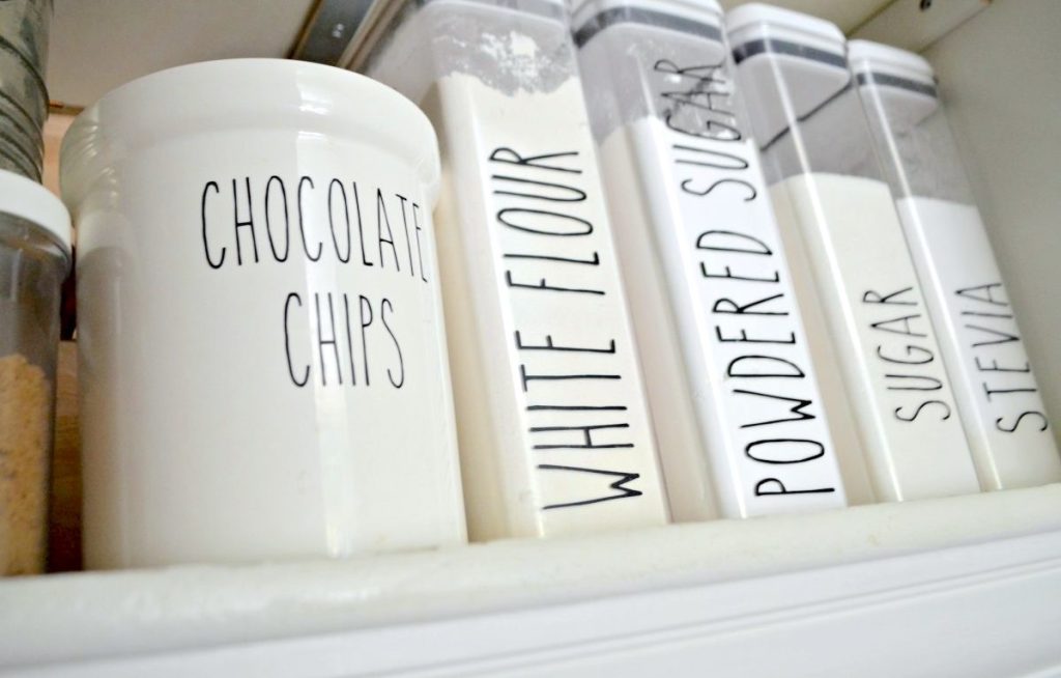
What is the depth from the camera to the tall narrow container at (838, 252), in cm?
48.9
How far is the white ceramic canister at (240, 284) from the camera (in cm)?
29.7
